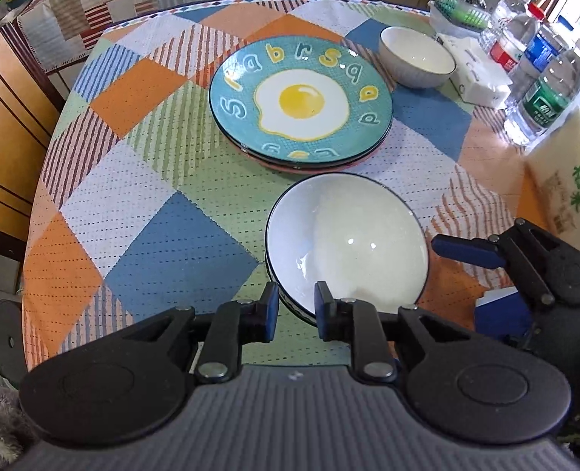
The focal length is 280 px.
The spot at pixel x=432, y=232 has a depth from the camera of 279 millimetres.
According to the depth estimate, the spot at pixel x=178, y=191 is 280 millimetres from the camera.
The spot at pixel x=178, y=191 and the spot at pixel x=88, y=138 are 180 millimetres apart.
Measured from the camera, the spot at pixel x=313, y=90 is 299 millimetres away.
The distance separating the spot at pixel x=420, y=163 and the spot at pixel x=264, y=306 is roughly 284 millimetres.
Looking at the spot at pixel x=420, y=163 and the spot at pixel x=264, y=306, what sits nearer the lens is the spot at pixel x=264, y=306.
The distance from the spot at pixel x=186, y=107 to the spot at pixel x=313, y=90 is 161 millimetres.
